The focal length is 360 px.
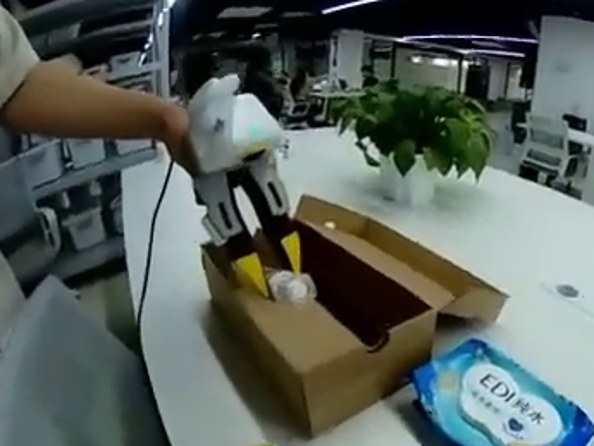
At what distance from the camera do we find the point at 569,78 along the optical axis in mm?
4033

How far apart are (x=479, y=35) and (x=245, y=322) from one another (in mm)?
6524

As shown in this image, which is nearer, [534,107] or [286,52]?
[534,107]

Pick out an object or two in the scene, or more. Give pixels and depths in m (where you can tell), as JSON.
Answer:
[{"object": "grey mesh chair", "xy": [62, 419]}, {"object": "bottle", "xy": [291, 284], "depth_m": 0.339}, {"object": "blue soft wipes pack", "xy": [501, 400], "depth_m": 0.259}, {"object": "box", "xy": [338, 341]}, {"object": "potted plant", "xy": [424, 128], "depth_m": 0.724}]

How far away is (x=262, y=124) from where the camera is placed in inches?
11.72

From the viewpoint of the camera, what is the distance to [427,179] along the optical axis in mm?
815

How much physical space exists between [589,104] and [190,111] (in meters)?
5.813

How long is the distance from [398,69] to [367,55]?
644 millimetres

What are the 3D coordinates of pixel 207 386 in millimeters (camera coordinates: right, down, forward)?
(-109, 176, 372)

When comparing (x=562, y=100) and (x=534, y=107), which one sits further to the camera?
(x=534, y=107)

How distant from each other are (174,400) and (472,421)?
1.024 ft

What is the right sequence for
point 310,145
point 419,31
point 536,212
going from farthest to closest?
point 419,31 > point 310,145 > point 536,212

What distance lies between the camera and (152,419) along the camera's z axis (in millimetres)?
343

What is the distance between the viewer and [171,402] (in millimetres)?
354

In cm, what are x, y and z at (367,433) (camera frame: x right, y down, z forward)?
(5.9, 19.6, 29.4)

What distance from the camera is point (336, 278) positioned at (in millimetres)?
472

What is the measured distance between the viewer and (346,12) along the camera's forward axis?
6.023m

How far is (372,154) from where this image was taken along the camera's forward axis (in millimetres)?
997
